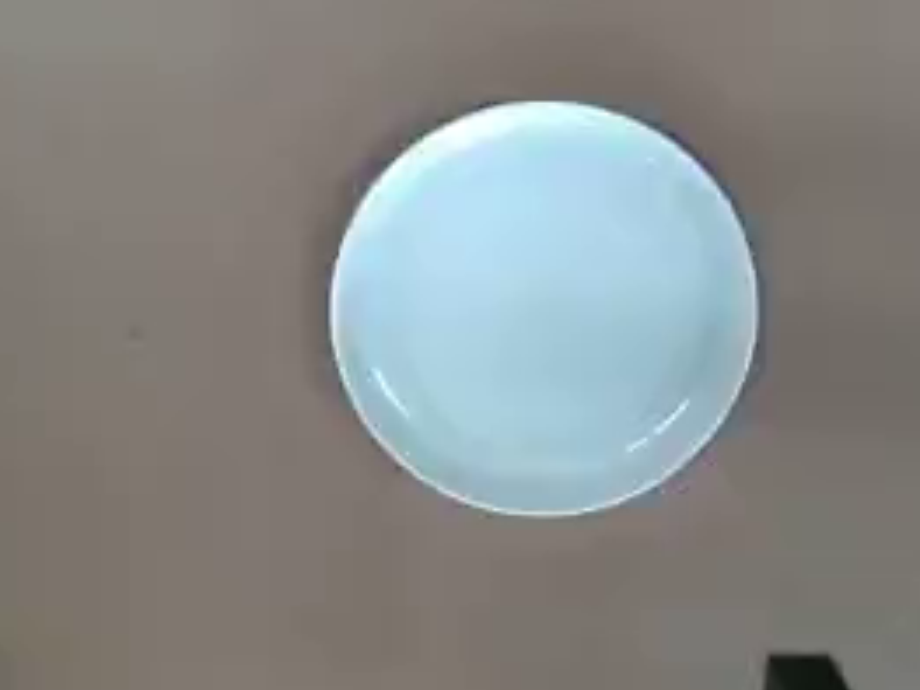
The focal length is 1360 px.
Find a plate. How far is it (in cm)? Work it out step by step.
Position in the image: (543, 299)
Edges: (334, 309), (757, 309)
Span in the image = 757 − 334 = 423 px
Real span ≈ 18.4 cm
Distance from the camera = focal length × real span ÷ span in the image = 1360 × 18.4 ÷ 423 = 59.2 cm
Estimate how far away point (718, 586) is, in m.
0.632
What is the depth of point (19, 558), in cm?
63.1
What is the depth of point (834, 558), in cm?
62.9
